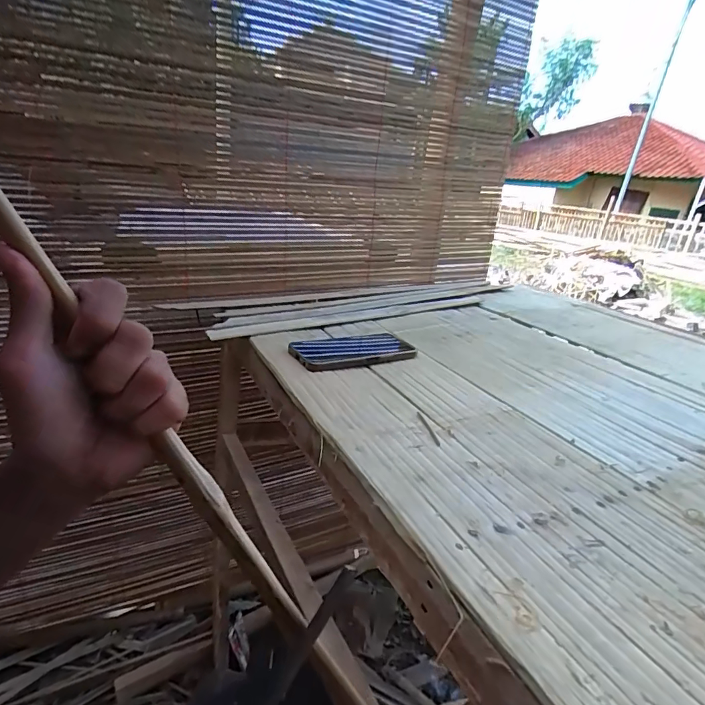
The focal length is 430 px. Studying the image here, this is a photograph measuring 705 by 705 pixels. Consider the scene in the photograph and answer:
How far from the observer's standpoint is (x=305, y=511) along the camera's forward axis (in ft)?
3.634

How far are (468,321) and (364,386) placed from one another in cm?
34.4

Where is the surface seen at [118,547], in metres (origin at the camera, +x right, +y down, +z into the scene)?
(-0.498, 0.416, 0.910)

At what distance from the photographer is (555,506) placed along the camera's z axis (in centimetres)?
33.0

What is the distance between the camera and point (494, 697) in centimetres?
23.1

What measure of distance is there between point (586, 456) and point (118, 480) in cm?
38.2

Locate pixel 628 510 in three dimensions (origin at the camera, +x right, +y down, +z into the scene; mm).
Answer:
(216, 124, 334)

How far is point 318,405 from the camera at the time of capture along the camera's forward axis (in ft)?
1.464

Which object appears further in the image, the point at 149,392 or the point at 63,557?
the point at 63,557

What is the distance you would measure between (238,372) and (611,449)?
2.129ft

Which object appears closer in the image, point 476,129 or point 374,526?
point 374,526

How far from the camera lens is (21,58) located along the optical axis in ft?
1.854

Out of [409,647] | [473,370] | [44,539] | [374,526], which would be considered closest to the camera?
[44,539]

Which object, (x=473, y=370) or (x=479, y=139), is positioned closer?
(x=473, y=370)

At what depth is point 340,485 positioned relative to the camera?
1.259ft

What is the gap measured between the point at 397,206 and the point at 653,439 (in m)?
0.650

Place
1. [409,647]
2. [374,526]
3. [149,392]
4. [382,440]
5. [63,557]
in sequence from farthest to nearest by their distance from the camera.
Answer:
[409,647]
[63,557]
[382,440]
[374,526]
[149,392]

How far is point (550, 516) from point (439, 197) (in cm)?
75.1

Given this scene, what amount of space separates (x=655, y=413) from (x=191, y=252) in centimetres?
73.4

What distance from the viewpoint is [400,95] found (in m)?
0.723

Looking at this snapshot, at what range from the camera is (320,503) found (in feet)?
3.629

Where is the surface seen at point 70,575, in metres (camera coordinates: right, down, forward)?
(-0.582, 0.459, 0.882)

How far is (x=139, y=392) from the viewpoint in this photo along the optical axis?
0.203 m
